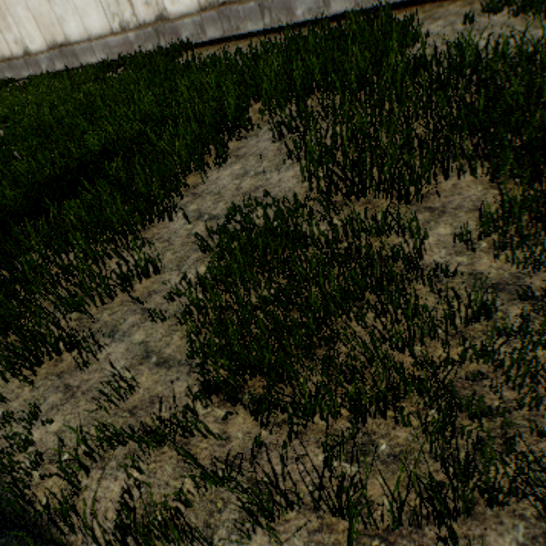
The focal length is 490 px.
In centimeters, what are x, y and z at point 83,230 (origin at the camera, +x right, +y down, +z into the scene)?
(-245, -54, 610)

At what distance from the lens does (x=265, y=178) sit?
6122mm

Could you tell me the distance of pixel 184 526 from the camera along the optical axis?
259cm

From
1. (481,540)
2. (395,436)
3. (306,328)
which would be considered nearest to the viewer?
(481,540)

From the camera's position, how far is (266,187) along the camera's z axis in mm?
5914

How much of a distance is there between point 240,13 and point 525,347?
11747 millimetres

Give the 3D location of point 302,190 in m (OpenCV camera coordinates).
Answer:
(0.30, -0.92, 5.62)

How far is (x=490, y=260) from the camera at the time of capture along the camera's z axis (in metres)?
3.92

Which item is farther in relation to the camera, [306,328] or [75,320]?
[75,320]

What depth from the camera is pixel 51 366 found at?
428 cm

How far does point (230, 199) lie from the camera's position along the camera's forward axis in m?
5.93

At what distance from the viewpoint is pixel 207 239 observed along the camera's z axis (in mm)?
5327

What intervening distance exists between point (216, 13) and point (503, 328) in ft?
39.4

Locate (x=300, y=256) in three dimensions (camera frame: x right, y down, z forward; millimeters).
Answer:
(212, -134, 4183)

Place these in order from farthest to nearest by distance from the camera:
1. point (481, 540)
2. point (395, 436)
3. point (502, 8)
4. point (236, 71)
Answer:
point (236, 71) → point (502, 8) → point (395, 436) → point (481, 540)

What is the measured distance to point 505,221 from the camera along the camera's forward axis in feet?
13.3

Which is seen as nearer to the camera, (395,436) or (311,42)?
(395,436)

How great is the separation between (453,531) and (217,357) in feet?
6.14

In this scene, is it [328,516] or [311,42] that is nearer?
[328,516]

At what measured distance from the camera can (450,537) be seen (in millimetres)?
2269

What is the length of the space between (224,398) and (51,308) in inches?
105

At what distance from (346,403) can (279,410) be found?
45cm

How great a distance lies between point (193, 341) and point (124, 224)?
2575 millimetres
